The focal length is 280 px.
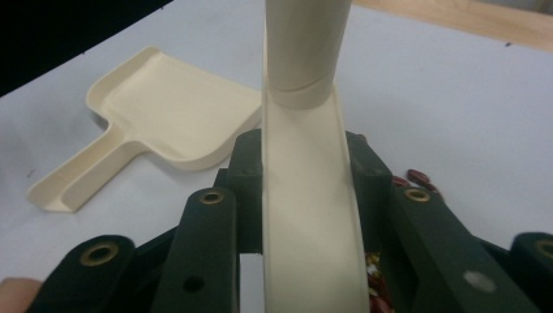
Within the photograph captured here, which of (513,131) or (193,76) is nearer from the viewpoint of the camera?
(513,131)

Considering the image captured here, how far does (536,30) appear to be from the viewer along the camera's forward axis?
0.957 ft

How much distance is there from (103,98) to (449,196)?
1.025 ft

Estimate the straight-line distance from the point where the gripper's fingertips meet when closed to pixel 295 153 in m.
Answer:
0.026

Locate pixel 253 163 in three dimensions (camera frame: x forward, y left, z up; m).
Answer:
(0.085, 0.007, -0.002)

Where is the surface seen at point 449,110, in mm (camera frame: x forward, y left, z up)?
(222, -136, 36)

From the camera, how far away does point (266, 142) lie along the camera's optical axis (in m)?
0.090

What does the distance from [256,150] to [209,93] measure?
7.86 inches

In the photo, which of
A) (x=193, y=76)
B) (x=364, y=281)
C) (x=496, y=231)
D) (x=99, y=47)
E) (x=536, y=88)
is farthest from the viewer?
(x=99, y=47)

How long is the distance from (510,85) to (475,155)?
0.084 m

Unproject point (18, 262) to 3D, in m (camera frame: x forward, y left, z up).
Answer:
(0.198, 0.180, -0.075)

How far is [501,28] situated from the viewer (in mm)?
302

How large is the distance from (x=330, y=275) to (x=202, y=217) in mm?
35

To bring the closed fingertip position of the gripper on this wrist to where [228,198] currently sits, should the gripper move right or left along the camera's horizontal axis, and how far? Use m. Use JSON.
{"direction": "left", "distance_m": 0.021}

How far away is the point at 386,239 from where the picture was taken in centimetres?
7.8

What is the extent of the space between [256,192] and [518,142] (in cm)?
21.1

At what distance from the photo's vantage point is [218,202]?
0.072 metres

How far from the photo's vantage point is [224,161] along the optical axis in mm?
224

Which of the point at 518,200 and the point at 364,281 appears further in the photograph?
the point at 518,200

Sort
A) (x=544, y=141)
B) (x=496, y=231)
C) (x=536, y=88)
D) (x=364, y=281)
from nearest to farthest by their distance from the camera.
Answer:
(x=364, y=281)
(x=496, y=231)
(x=544, y=141)
(x=536, y=88)

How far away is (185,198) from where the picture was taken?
8.23 inches

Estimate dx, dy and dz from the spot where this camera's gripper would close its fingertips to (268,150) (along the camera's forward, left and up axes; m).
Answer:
(-0.024, 0.011, 0.008)

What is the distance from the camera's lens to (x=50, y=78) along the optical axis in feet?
1.094

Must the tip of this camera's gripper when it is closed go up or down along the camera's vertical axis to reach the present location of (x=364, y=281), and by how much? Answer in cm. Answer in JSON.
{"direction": "down", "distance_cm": 2.4}

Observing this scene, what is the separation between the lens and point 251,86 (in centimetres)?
27.3

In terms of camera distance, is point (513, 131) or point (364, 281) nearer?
point (364, 281)
